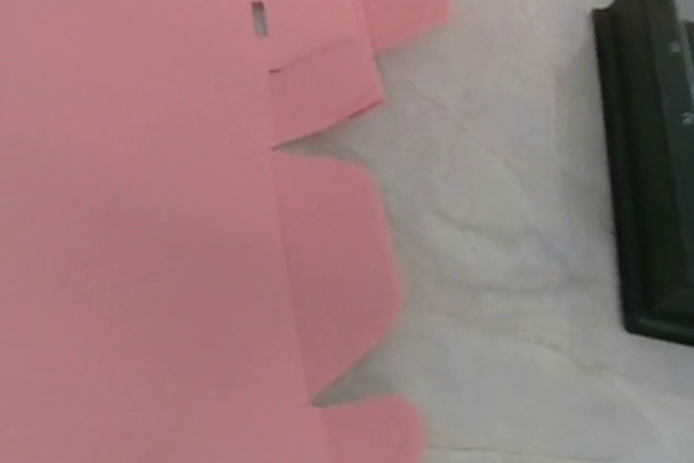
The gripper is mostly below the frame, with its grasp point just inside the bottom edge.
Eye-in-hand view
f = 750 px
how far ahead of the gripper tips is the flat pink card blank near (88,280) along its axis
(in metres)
Around 0.141 m to go.
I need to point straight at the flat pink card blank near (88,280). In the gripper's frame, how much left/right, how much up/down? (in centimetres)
Shift 8.0 cm to the left and 7.2 cm down.
